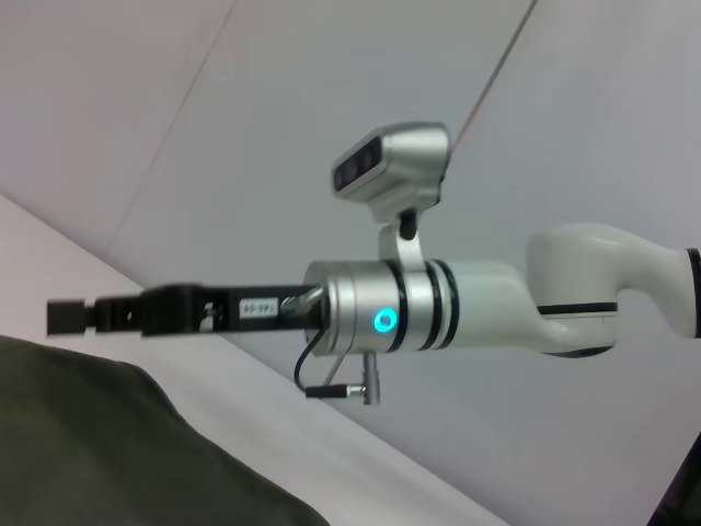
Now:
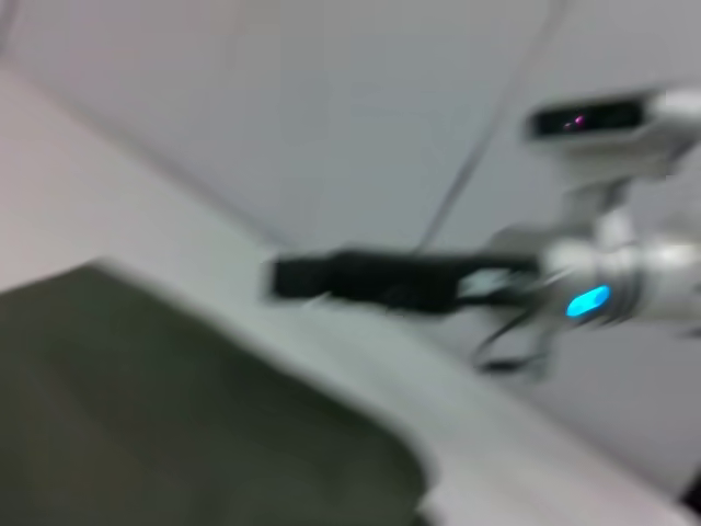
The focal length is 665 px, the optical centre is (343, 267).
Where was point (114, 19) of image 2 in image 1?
[59, 108]
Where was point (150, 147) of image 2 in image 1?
[87, 232]
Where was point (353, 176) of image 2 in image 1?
[287, 265]
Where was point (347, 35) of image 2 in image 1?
[285, 134]
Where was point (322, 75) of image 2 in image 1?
[260, 169]
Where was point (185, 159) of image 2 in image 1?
[122, 244]
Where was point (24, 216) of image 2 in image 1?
out of view
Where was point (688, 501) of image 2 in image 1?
out of view
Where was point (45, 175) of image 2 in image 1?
out of view
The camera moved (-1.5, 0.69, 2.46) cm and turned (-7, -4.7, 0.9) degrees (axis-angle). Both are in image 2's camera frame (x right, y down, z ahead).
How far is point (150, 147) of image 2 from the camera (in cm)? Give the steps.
Match in image 1: (87, 232)
Lens distortion: small
With the camera's turn undone = (87, 232) rotated by (7, 4.7, -0.9) degrees = (144, 155)
Shift in y = 155 - 147 = 8 px, too small to triangulate
Depth ~ 98.9 cm
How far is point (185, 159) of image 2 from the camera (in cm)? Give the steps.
Match in image 1: (122, 244)
Lens distortion: small
With the camera's turn undone = (122, 244) rotated by (7, 4.7, -0.9) degrees = (178, 166)
Shift in x = 178 - 185 = -7 px, too small to triangulate
Depth ~ 97.0 cm
